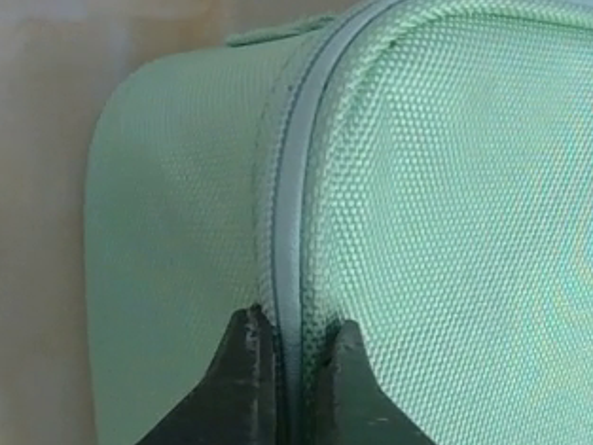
1. Need the closer of point column 129, row 339 and point column 197, row 44 to the camera.
Point column 129, row 339
2. what is distance of point column 131, row 226 to the camera
Measure in mm.
182 mm
3. Estimate the camera's range to point column 218, row 14. Measure in mm.
229 mm
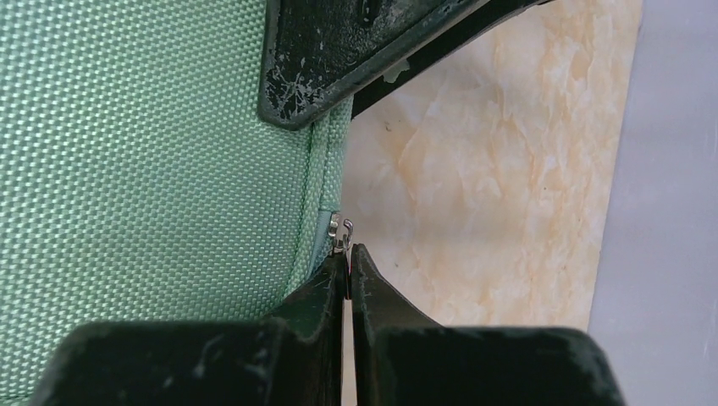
4. what is distance of point column 36, row 17 to the camera
Measure in mm.
94 mm
5. Estimate the camera's range to point column 284, row 77. Measure in mm.
101 mm
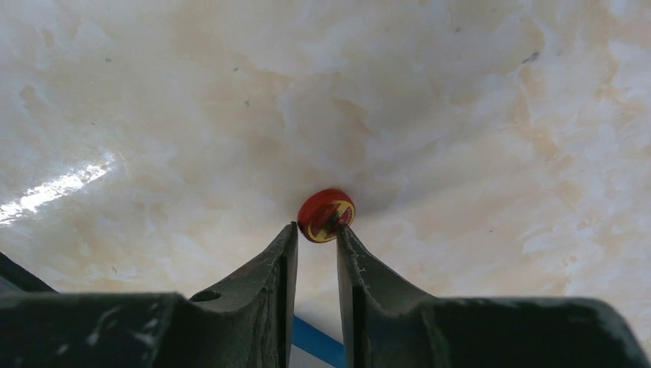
6. what is distance of point column 624, row 161 to the camera
Measure in mm.
153 mm
7. Estimate the camera's range to point column 139, row 234. Measure in mm.
155 mm
